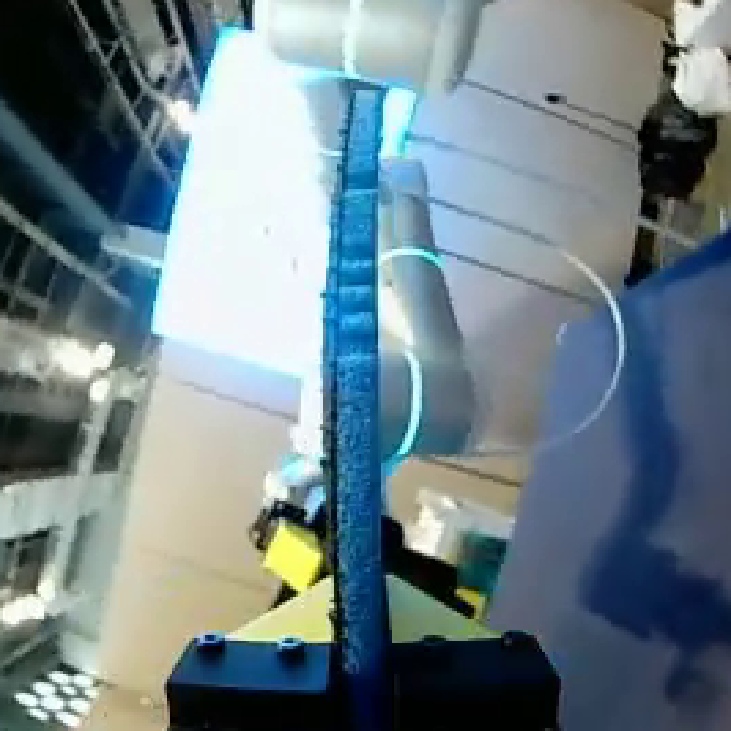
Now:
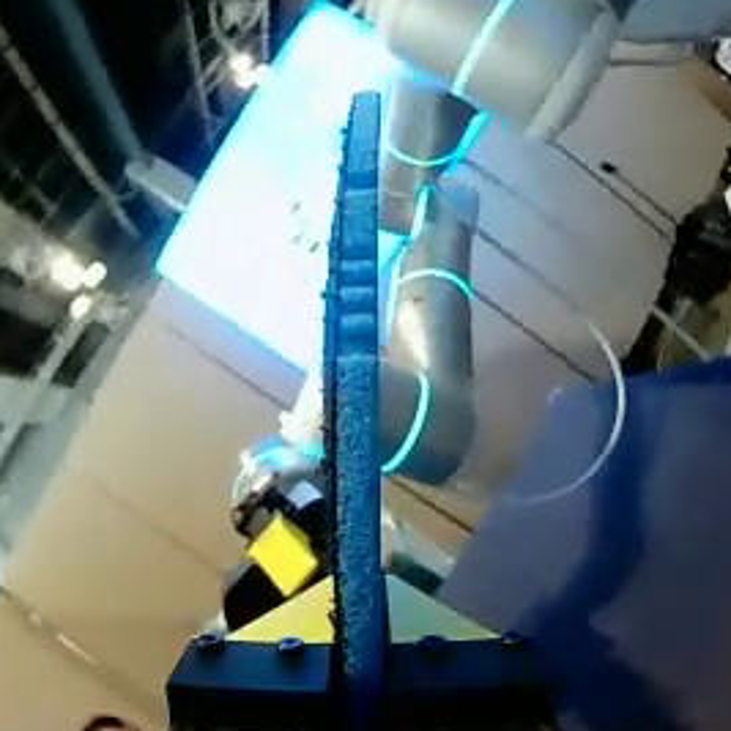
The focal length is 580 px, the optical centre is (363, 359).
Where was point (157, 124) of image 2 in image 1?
[118, 193]
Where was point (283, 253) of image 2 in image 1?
[269, 276]
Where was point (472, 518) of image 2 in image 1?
[518, 474]
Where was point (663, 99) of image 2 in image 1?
[584, 16]
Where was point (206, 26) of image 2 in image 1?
[135, 85]
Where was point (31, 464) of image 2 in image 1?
[97, 554]
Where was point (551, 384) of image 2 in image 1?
[558, 323]
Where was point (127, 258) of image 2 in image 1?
[129, 330]
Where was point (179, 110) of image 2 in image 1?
[134, 173]
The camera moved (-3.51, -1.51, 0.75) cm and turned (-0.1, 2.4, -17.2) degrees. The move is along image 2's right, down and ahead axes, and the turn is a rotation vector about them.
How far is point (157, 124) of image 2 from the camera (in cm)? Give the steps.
Same point in image 1: (118, 193)
Lens distortion: too large to triangulate
Depth ≈ 541.2 cm
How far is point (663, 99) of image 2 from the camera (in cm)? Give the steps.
Same point in image 1: (584, 16)
Lens distortion: too large to triangulate
Depth ≈ 234.4 cm
